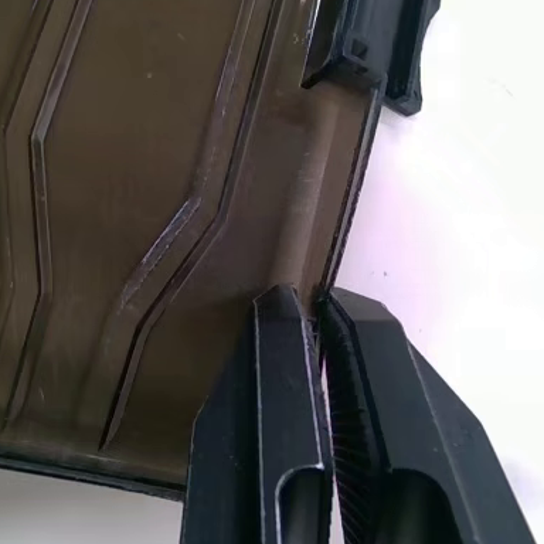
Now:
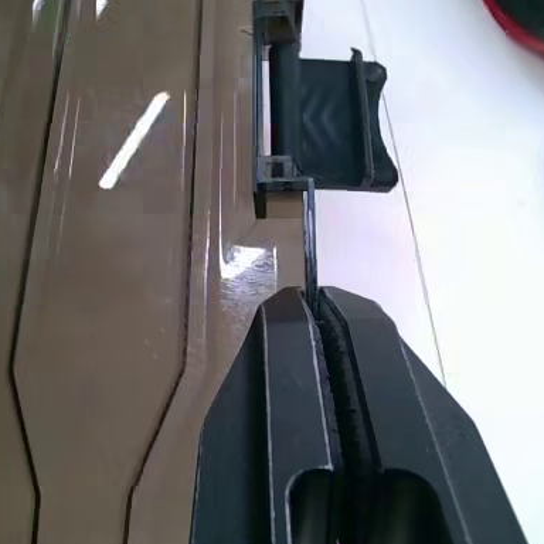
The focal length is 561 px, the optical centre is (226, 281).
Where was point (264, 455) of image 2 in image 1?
on the gripper
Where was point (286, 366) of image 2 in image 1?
on the gripper
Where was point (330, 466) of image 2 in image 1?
on the gripper
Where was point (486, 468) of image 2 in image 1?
on the gripper
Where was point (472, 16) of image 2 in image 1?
out of view
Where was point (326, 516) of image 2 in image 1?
on the gripper
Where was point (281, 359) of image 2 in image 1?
on the gripper
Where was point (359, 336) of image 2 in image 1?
on the gripper
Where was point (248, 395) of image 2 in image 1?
on the gripper
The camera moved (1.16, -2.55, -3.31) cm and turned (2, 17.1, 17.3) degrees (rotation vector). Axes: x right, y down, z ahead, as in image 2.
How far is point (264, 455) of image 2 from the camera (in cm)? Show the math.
Same point in image 1: it moves with the camera, so can't triangulate
Depth ~ 6.0 cm
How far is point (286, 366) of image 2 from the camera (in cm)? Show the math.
Same point in image 1: it moves with the camera, so can't triangulate
Depth ~ 7.0 cm
